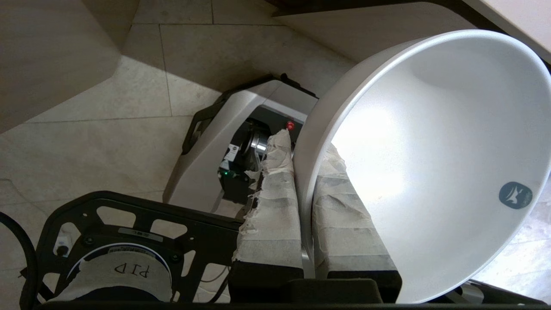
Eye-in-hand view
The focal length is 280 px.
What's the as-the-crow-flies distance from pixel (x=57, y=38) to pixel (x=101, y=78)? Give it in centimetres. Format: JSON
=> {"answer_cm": 35.1}
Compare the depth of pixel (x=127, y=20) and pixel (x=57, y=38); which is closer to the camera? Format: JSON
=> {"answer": "pixel (x=57, y=38)"}
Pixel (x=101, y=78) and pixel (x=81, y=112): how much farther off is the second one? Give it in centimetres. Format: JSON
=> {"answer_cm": 17.0}
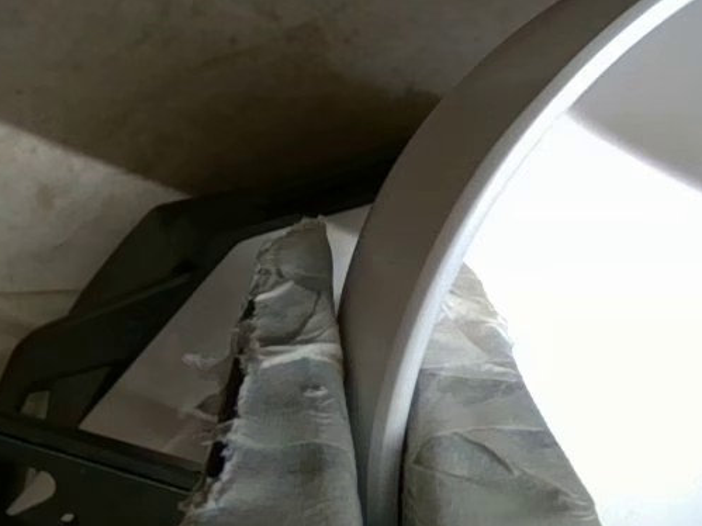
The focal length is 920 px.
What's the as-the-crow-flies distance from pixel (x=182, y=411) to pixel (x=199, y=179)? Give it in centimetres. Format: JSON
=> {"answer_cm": 25.1}
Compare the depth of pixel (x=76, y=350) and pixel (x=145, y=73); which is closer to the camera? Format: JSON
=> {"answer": "pixel (x=76, y=350)"}
